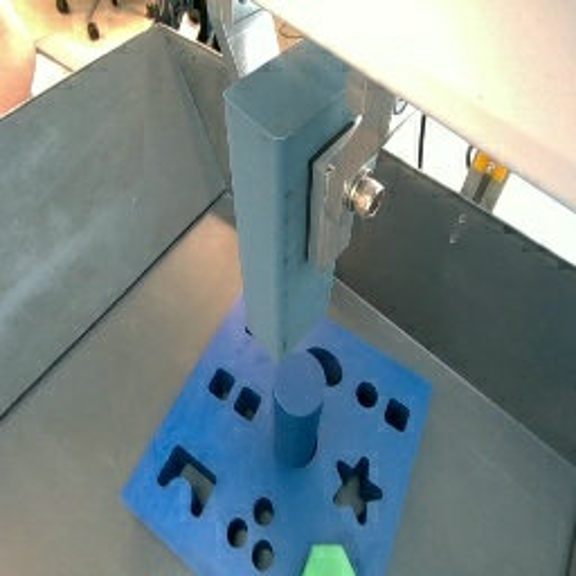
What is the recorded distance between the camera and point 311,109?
0.353 feet

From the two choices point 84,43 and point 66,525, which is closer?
point 66,525

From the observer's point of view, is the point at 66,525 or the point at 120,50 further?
the point at 120,50

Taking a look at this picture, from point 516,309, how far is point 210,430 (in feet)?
1.081

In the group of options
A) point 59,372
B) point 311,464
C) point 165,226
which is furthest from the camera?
point 165,226

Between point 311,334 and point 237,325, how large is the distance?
0.085 meters

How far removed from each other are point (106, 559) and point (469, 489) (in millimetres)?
376

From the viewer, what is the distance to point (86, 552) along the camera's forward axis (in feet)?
1.132

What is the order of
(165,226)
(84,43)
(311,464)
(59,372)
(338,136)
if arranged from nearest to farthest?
(338,136) < (311,464) < (59,372) < (165,226) < (84,43)

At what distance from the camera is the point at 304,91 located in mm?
111

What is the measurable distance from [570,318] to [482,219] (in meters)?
0.107

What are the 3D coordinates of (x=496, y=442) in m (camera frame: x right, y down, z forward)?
(0.244, 0.132, 0.395)

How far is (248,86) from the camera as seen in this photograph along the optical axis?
11.3cm

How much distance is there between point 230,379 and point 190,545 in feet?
0.413

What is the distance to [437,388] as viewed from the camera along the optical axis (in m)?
0.424

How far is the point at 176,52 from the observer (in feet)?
1.707

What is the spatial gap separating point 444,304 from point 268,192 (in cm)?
35.7

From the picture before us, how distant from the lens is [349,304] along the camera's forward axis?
477 millimetres

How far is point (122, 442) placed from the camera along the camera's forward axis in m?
0.393

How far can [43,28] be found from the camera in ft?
7.169

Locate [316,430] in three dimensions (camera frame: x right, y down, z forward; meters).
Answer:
(0.029, 0.089, 0.292)

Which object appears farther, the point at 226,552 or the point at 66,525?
the point at 66,525

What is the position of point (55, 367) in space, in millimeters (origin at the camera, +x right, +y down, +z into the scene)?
(-281, 75, 433)
